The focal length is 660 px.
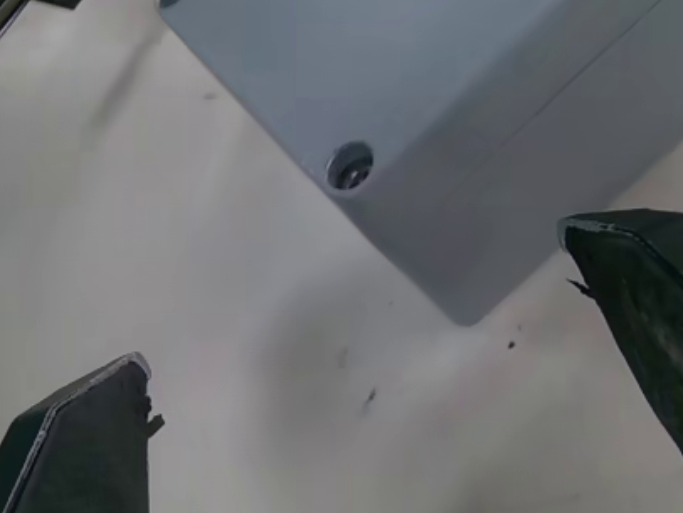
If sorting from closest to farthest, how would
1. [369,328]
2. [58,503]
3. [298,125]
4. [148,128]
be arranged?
[58,503]
[298,125]
[369,328]
[148,128]

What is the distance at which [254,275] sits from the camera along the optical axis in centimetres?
15.4

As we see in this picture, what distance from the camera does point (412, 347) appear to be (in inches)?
5.24

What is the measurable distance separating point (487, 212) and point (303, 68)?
3.6 centimetres

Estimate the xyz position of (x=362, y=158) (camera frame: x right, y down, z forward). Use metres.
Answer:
(0.003, -0.013, 0.090)

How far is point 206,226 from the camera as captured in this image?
0.547ft

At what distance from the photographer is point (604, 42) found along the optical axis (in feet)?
0.312

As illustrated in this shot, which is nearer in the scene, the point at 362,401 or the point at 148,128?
the point at 362,401

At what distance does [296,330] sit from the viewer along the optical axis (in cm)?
14.3

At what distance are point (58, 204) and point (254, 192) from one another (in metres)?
0.067

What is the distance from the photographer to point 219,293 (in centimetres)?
15.4

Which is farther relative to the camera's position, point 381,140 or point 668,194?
point 668,194

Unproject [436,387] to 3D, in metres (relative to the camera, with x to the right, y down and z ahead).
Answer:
(0.018, 0.025, 0.127)

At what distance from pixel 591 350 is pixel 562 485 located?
25mm

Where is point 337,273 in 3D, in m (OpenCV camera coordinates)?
(-0.001, 0.004, 0.147)

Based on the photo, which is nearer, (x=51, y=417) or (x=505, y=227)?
(x=51, y=417)

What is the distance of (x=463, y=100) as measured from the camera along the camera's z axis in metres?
0.087

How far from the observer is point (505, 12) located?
0.088m

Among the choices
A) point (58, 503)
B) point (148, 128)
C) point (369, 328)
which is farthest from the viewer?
point (148, 128)

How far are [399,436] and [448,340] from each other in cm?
2.1

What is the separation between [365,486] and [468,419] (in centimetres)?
2.3

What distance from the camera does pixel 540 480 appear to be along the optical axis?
114 millimetres
